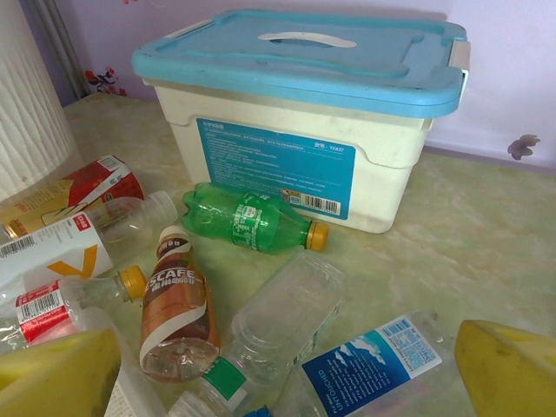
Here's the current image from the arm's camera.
Input: If this photo were turned upside down, which would then appear higher in it: the brown bottle at (x=180, y=343) or the green bottle at (x=259, y=221)?
Output: the brown bottle
Input: Suppose a sheet of paper hides the photo's right half. Would most of the brown bottle at (x=180, y=343) be hidden?
Output: no
Input: If you slide a sheet of paper up over the printed photo from its bottom edge, which of the green bottle at (x=259, y=221) or the brown bottle at (x=180, y=343) gets hidden first?
Output: the brown bottle
